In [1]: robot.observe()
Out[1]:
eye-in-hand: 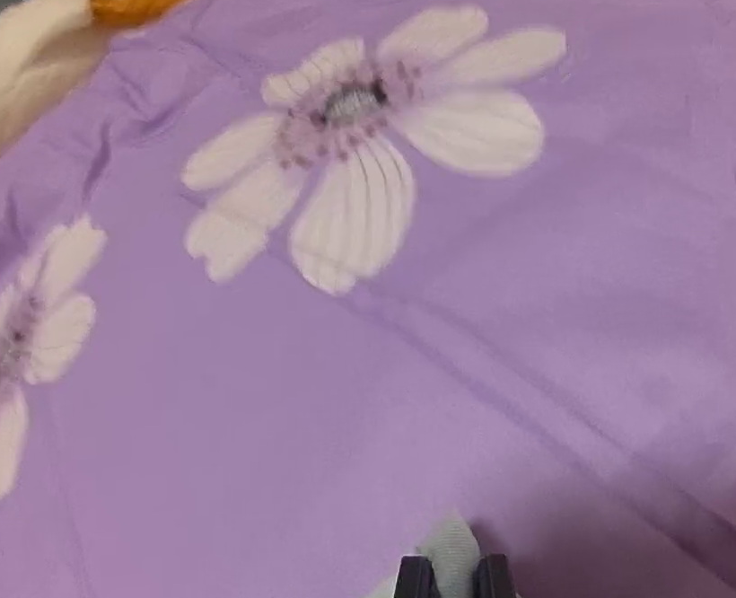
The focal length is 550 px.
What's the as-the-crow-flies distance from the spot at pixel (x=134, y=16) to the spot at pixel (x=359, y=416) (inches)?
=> 24.6
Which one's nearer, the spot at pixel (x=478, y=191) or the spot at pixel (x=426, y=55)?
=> spot at pixel (x=478, y=191)
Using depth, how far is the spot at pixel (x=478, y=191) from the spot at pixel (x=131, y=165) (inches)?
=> 12.8
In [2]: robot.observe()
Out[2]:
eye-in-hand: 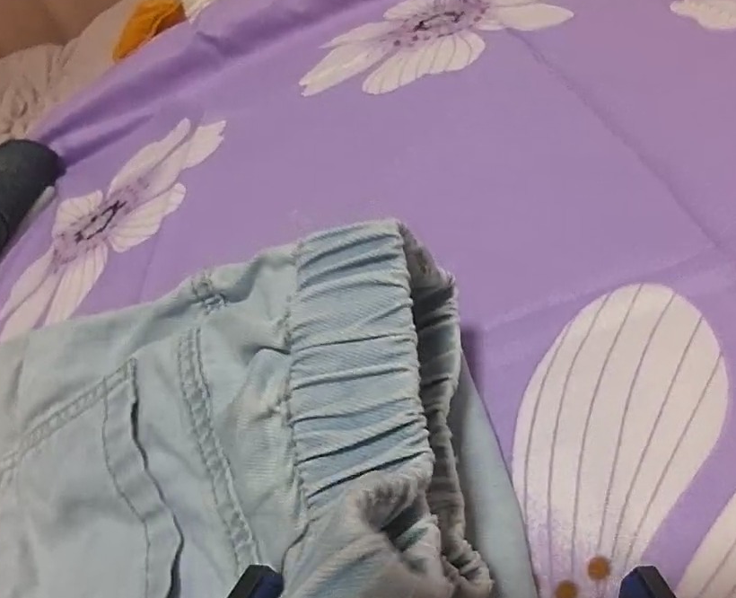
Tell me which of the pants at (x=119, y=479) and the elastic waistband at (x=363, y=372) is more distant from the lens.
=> pants
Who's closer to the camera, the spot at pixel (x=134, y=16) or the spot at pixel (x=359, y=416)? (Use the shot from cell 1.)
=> spot at pixel (x=359, y=416)
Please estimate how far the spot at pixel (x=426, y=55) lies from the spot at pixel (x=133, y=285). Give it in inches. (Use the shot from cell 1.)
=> 8.4
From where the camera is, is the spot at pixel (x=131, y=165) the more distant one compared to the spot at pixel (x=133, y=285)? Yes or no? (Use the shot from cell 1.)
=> yes
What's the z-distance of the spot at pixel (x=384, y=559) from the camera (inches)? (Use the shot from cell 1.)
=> 5.4
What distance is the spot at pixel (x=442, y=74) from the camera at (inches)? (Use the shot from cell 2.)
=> 13.7
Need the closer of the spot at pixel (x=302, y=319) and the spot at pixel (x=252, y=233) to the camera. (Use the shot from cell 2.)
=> spot at pixel (x=302, y=319)
